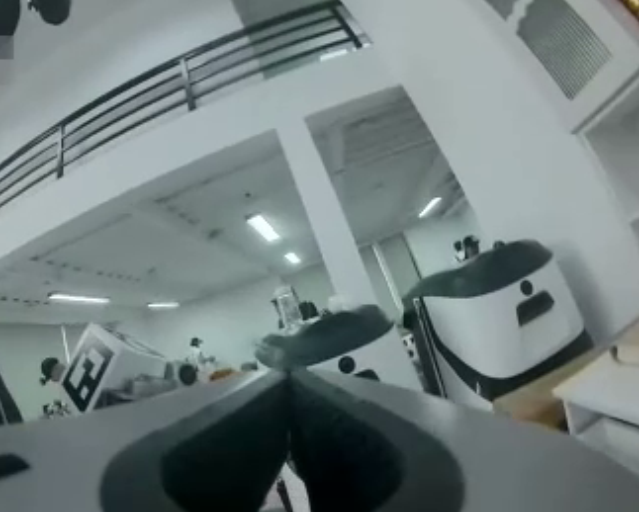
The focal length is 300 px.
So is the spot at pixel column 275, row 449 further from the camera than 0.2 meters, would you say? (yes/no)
No.
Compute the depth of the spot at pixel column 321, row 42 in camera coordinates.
Approx. 2.21 meters.
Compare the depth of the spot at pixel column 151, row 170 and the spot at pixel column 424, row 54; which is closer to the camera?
The spot at pixel column 424, row 54.
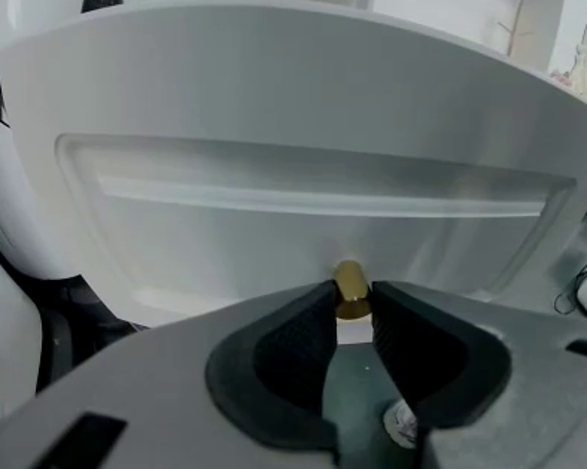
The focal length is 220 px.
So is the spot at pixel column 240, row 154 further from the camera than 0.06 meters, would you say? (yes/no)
Yes.
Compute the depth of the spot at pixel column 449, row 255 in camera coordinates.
Approx. 0.12 meters.
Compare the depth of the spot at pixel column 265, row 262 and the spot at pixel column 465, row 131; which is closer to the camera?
The spot at pixel column 465, row 131.
